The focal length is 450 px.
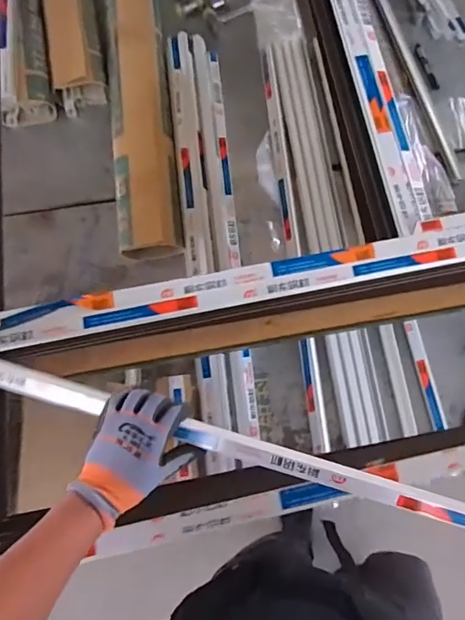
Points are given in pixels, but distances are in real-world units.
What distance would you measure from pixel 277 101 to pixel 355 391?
72.9 cm

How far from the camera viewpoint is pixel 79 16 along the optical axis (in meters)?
1.209

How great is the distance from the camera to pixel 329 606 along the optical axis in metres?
0.521

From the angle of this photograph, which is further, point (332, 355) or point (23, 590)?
point (332, 355)

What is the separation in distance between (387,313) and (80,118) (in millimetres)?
927

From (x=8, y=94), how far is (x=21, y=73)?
6.2 cm

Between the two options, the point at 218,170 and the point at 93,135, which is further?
the point at 93,135

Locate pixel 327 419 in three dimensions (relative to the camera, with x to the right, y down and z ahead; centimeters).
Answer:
(20.8, 22.4, 87.9)

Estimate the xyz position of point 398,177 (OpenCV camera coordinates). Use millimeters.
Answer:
(268, -205, 658)

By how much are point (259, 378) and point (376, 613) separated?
482mm

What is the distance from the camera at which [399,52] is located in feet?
3.659

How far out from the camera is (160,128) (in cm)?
107.8

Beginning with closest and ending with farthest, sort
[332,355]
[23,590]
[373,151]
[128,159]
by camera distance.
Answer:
1. [23,590]
2. [373,151]
3. [332,355]
4. [128,159]

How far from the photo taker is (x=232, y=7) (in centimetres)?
126.4

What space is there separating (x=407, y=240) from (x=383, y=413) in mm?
395

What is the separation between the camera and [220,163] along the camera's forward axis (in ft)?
3.512

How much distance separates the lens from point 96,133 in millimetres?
1233

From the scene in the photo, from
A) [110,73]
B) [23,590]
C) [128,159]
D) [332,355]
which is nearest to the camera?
[23,590]

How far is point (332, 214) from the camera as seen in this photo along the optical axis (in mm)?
998

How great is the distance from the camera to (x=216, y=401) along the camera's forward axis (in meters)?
0.888

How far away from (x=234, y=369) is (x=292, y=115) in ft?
2.090

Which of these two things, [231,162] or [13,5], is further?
[13,5]

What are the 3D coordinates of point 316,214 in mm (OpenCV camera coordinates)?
(211, -215, 1003)
